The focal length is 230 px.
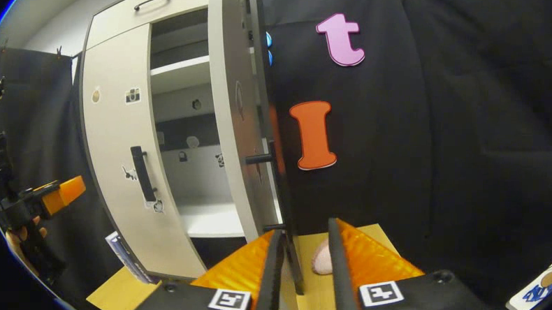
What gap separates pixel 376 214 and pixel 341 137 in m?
0.472

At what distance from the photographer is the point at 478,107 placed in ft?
1.872

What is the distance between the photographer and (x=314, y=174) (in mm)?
954

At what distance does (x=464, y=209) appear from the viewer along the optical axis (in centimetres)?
70.4

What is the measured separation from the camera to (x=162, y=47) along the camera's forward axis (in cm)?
59.9

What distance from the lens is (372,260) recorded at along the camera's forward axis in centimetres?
9.4

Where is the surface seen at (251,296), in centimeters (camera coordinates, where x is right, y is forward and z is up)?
(-1.2, 7.3, -6.5)

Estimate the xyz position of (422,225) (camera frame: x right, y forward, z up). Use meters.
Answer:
(0.764, 0.962, -0.453)

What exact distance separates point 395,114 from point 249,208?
2.879 feet

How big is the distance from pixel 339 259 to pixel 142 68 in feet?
1.714

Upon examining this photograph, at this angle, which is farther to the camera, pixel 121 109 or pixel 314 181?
pixel 314 181

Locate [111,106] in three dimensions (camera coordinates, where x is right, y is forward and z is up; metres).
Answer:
(-0.391, 0.410, 0.114)

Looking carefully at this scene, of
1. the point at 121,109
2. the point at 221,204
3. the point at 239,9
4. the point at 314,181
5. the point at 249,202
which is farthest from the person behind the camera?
the point at 314,181

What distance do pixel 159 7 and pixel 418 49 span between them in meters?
1.060

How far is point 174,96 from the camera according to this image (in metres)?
0.721

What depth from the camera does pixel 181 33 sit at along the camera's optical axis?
1.704ft

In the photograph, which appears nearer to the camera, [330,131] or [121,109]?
[121,109]

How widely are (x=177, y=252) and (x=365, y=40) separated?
1.130m

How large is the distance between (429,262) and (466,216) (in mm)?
459

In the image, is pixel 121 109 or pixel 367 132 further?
pixel 367 132

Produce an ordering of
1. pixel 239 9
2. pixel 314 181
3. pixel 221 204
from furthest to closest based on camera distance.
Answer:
pixel 314 181, pixel 221 204, pixel 239 9

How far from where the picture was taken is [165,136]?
757 mm

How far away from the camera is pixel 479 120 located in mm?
580
